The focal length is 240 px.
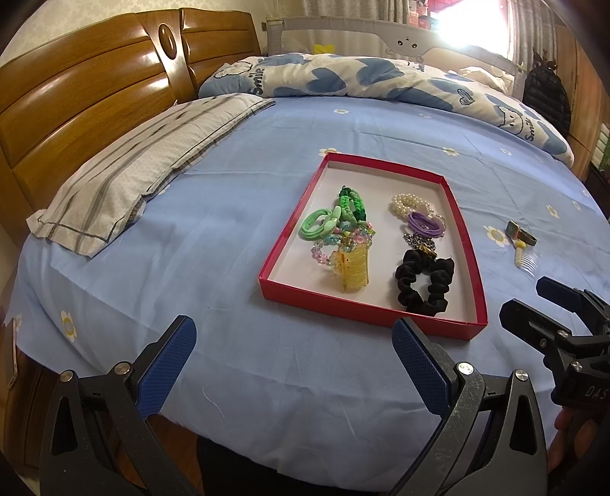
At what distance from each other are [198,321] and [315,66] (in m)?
0.970

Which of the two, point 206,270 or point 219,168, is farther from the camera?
point 219,168

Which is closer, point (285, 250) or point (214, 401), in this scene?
point (214, 401)

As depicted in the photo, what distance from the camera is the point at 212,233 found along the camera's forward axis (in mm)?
283

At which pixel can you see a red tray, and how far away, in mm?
[287,231], 245 mm

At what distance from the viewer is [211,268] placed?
0.794ft

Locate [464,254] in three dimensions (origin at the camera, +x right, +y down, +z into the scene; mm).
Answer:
(200, 3, 225)

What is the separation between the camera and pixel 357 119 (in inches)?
22.56

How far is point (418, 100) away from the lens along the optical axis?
2.268 feet

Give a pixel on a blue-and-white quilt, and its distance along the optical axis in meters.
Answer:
(381,80), 0.691 meters

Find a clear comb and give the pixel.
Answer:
(526, 261)

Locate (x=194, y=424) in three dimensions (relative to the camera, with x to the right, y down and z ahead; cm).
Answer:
(-8.0, 13.9, 13.9)

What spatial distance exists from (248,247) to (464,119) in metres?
0.960

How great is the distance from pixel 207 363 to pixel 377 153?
460 millimetres

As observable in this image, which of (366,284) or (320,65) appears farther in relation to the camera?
(320,65)

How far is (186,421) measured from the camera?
14.0cm

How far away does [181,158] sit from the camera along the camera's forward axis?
1.380 ft

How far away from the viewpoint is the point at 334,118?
579 millimetres

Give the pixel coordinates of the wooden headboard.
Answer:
[76,95]

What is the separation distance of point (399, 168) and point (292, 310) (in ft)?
0.999

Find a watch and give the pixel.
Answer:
(520, 234)

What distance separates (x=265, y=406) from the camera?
15.1 cm

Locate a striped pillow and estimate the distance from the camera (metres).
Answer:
(145, 168), 0.357 metres
